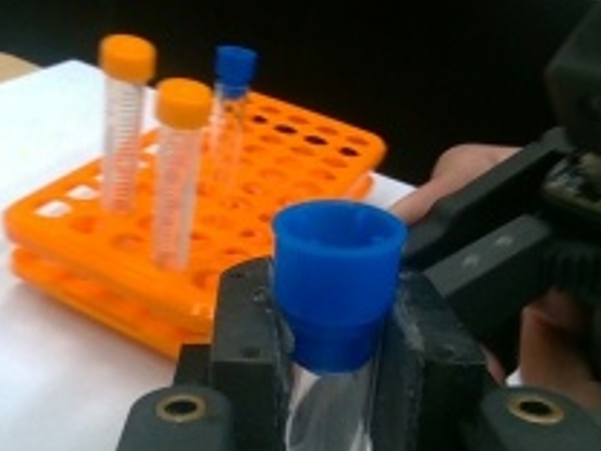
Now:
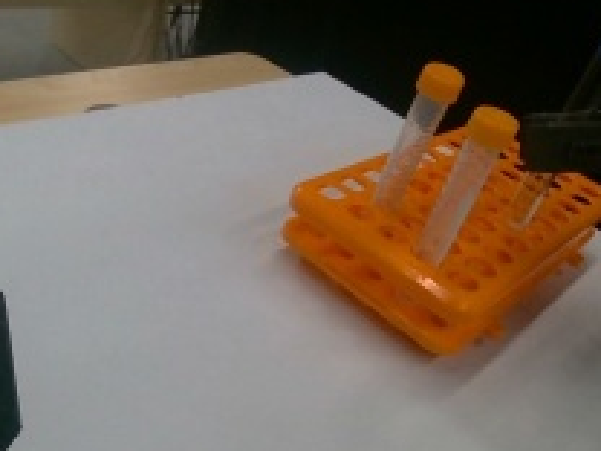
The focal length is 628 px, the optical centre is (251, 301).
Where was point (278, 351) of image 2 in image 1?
[14, 417]
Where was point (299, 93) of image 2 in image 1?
[47, 89]
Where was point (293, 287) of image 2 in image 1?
[34, 328]
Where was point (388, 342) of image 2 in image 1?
[155, 366]
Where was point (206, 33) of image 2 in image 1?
out of view
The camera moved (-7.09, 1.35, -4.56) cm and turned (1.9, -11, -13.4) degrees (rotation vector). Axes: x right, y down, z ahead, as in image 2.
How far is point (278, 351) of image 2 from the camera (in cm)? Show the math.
Match in image 1: (14, 417)
Lens distortion: small
Corrected for the turn = (14, 417) rotated by (-1.9, 11, 13.4) degrees = (121, 390)
Disparity in x = 121 - 278 = -157 px
Pixels from centre = 121 - 251 = -130 px
Depth = (focal length · move right - pixels from centre · move ahead) / disparity = (628 · (-7.09) - (-130) · (-4.56)) / (-157) = (-4452.52 - 592.8) / (-157) = -5045.32 / (-157) = 32.1 cm
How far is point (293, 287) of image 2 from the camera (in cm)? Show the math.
Match in image 1: (34, 328)
Lens distortion: small
Corrected for the turn = (34, 328) rotated by (-1.9, 11, 13.4) degrees = (158, 312)
Disparity in x = 158 - 293 = -135 px
Pixels from centre = 158 - 251 = -93 px
Depth = (focal length · move right - pixels from centre · move ahead) / disparity = (628 · (-7.09) - (-93) · (-4.56)) / (-135) = (-4452.52 - 424.08) / (-135) = -4876.6 / (-135) = 36.1 cm
